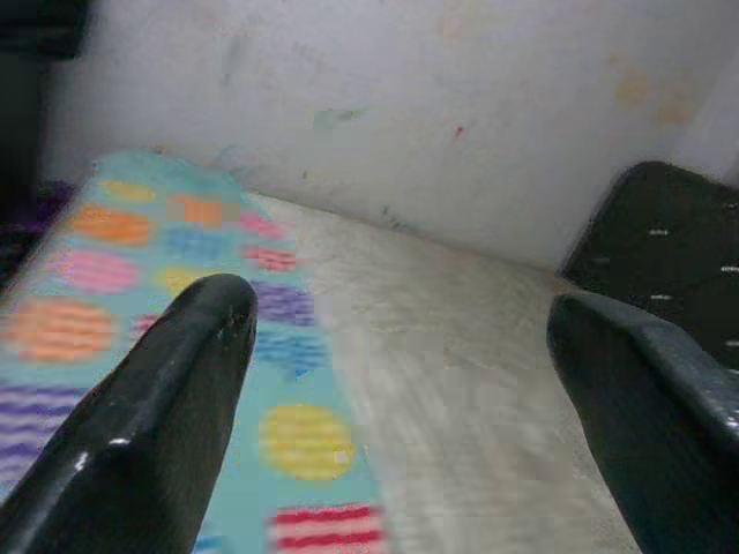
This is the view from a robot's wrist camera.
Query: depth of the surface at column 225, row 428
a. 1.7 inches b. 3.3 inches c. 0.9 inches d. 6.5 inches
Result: b
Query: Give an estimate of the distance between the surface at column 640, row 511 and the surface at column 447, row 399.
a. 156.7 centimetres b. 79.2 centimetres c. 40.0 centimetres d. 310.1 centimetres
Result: b
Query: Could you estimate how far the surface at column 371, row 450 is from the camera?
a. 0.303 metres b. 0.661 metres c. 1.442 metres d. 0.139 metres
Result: b
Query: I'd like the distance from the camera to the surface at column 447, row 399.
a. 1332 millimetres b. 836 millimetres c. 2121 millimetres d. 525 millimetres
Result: b
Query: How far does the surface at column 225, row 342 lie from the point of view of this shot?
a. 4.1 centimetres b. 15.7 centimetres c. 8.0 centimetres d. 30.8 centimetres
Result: c
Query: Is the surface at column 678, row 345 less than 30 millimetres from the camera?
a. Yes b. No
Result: b
